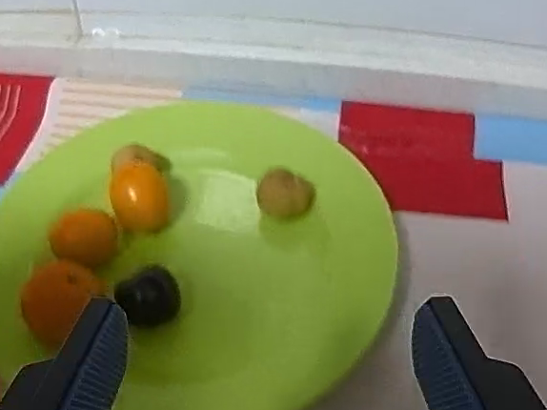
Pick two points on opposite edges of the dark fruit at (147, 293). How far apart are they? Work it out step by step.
True span: about 2.7 cm
Edge pixels: (135, 273), (166, 324)
Apparent span = sqrt((166 - 135)^2 + (324 - 273)^2) = 60 px
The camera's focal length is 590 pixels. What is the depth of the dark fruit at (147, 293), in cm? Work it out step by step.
Depth = focal length * true span / apparent span = 590 * 2.7 / 60 = 26.6 cm
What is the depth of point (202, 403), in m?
0.227
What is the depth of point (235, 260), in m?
0.294
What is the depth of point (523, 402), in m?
0.079
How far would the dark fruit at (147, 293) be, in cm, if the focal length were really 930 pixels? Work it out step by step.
Depth = focal length * true span / apparent span = 930 * 2.7 / 60 = 41.9 cm
